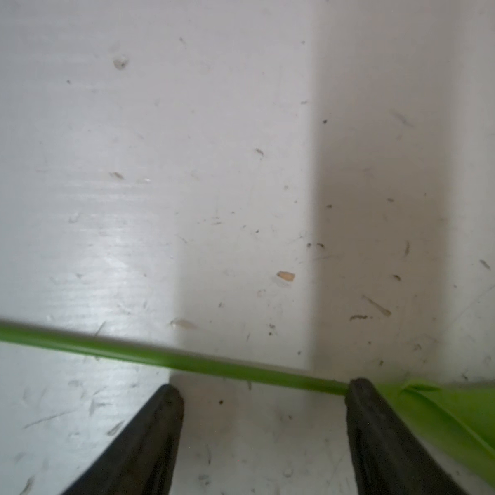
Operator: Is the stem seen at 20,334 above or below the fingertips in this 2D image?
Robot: above
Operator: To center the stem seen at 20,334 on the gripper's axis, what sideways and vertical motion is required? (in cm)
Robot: left: 7.8 cm, up: 2.3 cm
